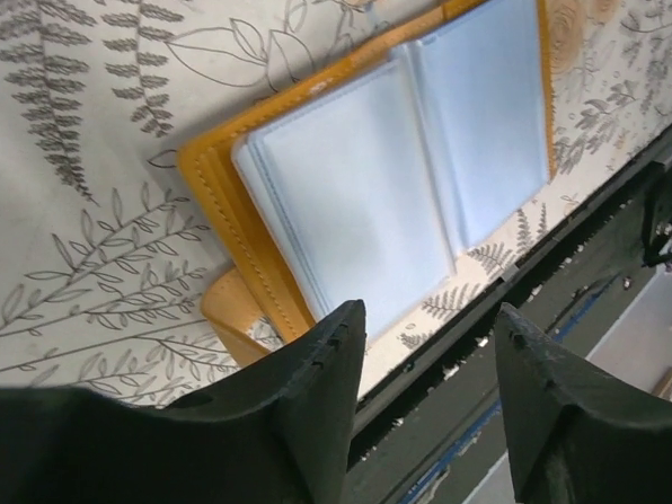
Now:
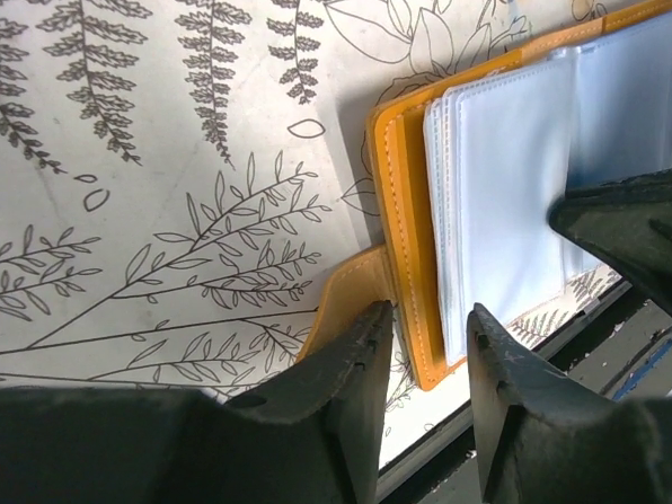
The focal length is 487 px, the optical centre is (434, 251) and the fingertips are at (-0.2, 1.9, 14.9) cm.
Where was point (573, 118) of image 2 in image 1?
[428, 114]
